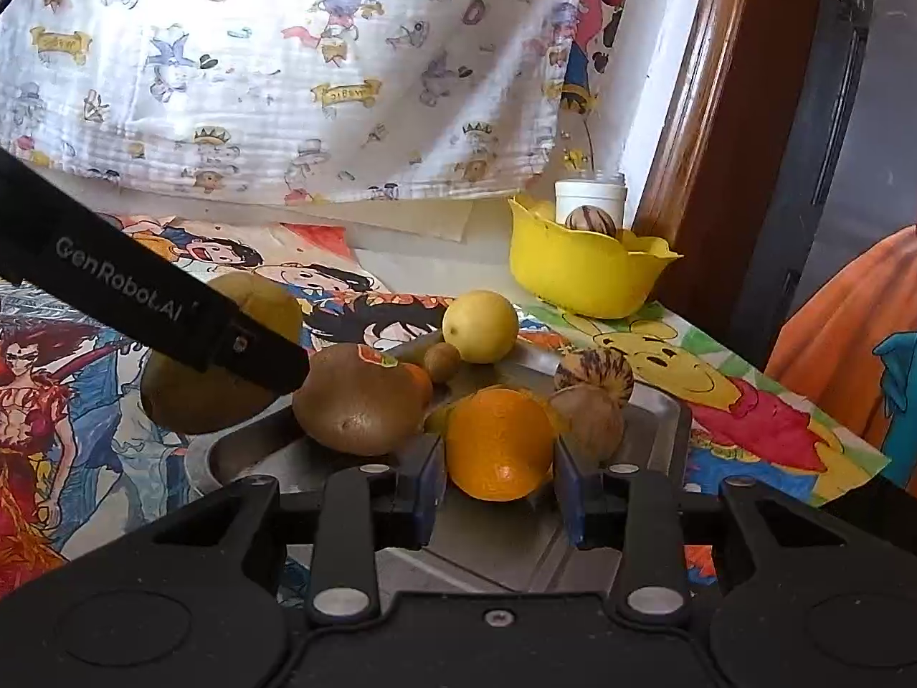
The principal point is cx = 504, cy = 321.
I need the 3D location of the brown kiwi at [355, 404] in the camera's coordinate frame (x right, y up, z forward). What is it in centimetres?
(-6.5, -3.9, 23.7)
